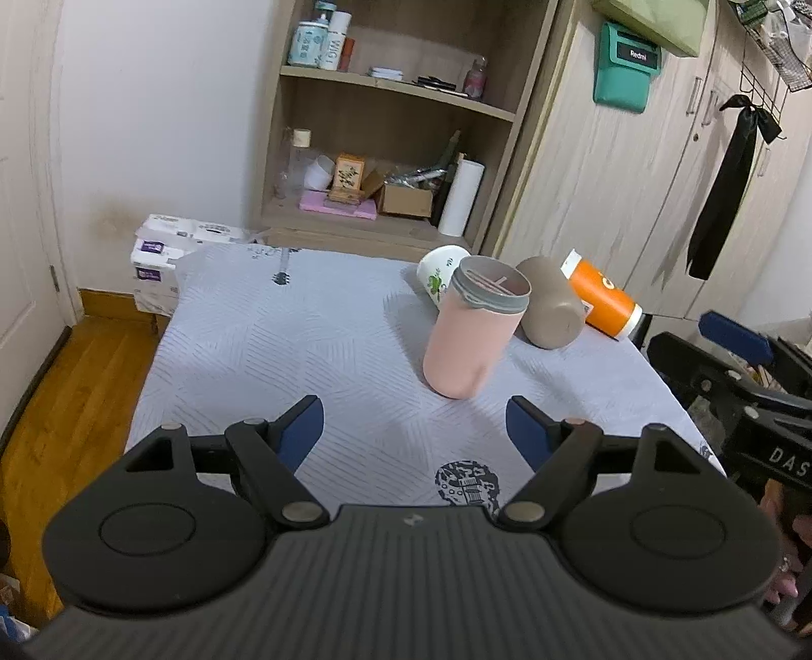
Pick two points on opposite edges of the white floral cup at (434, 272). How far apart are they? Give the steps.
Actual size ~ 6.2 cm
Opposite edges: (424, 290), (452, 244)
Size in pixels = sqrt((452 - 424)**2 + (290 - 244)**2) = 54 px
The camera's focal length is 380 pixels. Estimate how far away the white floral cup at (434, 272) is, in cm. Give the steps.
Depth = focal length * actual size / size in pixels = 380 * 6.2 / 54 = 43.6 cm
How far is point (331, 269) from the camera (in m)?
0.451
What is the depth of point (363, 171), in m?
0.952
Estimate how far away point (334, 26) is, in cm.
56.1
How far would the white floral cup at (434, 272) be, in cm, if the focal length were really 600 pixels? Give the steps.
Depth = focal length * actual size / size in pixels = 600 * 6.2 / 54 = 68.9 cm
